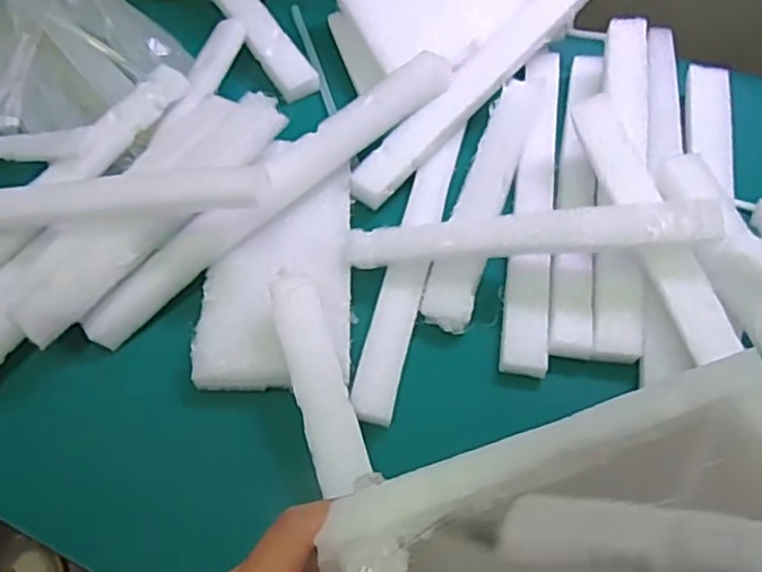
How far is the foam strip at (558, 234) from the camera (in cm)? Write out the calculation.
Edges: (347, 250), (721, 217)
Actual span ≈ 25.4 cm
Span in the image = √((721 − 347)² + (250 − 217)²) = 375 px
Focal length ≈ 700 px
Distance from the camera = focal length × actual span ÷ span in the image = 700 × 25.4 ÷ 375 = 47.4 cm
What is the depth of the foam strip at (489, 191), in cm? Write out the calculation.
Edges: (523, 80), (440, 328)
Actual span ≈ 20.0 cm
Span in the image = √((523 − 440)² + (328 − 80)²) = 262 px
Distance from the camera = focal length × actual span ÷ span in the image = 700 × 20.0 ÷ 262 = 53.4 cm
